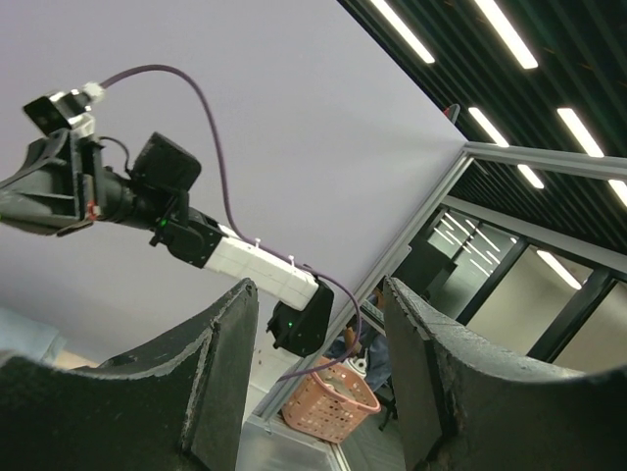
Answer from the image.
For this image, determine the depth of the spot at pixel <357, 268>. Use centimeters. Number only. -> 101.6
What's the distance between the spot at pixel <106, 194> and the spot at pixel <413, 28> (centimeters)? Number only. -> 311.3
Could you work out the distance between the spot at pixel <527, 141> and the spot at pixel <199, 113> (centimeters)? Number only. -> 319.2
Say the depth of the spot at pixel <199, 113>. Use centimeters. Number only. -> 77.6
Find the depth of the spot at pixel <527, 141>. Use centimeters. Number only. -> 319.9
